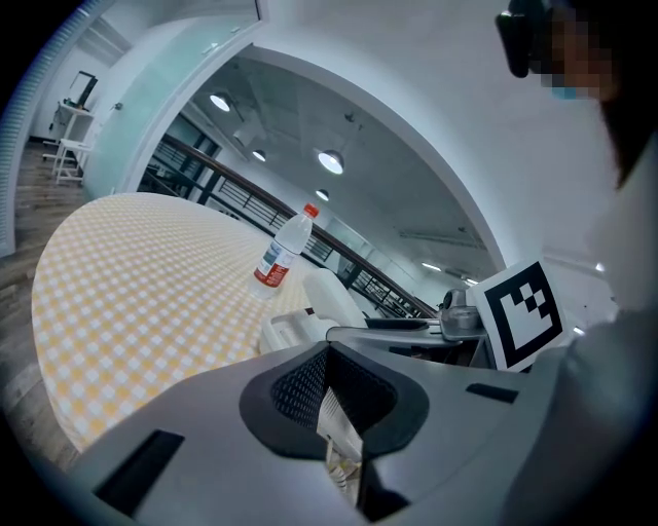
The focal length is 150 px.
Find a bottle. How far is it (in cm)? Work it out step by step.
Position in the image: (291, 239)
Endpoints: (272, 243), (295, 256)
Apparent size = √((295 - 272)² + (256 - 243)²) = 26 px
True size ≈ 5.4 cm
Distance = focal length × true size / apparent size = 150 × 5.4 / 26 = 31.2 cm
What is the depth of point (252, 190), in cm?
98.0
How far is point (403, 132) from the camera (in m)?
1.032
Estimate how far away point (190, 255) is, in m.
0.272
